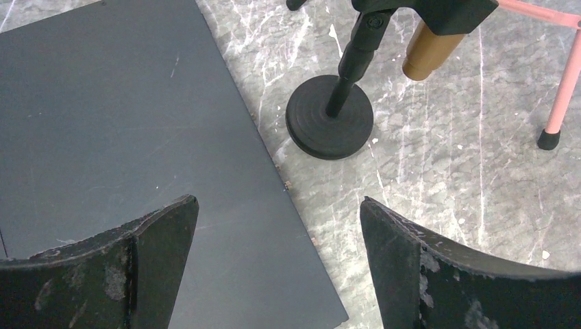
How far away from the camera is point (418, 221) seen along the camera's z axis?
0.354m

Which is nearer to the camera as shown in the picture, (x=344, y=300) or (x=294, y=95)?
(x=344, y=300)

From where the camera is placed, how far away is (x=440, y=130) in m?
0.383

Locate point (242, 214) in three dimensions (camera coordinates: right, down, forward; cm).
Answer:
(-4.8, 4.9, 30.2)

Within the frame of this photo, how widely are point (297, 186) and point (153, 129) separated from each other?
0.172 meters

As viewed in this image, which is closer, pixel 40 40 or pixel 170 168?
pixel 170 168

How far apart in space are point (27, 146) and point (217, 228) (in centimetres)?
21.7

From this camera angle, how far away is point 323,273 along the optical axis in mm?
293

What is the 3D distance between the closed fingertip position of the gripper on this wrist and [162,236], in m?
0.058

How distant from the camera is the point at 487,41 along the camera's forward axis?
42.0 cm

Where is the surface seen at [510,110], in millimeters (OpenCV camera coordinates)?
(298, -75, 396)

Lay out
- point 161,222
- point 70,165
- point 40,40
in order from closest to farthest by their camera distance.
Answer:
point 161,222 → point 70,165 → point 40,40

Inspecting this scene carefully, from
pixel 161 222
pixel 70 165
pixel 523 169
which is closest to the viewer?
pixel 161 222

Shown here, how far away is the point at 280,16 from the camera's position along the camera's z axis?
40.9 centimetres

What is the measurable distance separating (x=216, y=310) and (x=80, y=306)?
238 millimetres

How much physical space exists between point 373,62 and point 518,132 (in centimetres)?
21.4

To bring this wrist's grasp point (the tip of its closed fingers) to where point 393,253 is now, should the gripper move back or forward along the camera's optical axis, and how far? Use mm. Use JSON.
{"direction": "back", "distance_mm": 47}

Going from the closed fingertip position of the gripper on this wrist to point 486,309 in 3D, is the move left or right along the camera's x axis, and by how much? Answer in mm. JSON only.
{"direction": "right", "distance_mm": 44}

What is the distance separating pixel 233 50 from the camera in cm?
39.3

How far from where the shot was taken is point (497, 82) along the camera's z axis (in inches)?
15.93

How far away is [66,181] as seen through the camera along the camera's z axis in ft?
0.981

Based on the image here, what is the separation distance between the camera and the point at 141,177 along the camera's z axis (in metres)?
0.304

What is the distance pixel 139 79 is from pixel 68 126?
88 mm

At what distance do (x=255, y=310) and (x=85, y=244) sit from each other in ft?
0.747

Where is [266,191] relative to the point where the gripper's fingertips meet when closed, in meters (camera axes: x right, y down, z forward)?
(-0.018, 0.009, 0.159)

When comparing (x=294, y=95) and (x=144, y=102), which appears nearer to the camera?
(x=144, y=102)

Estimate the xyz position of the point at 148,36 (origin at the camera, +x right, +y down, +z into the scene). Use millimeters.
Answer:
(-165, -151, 341)
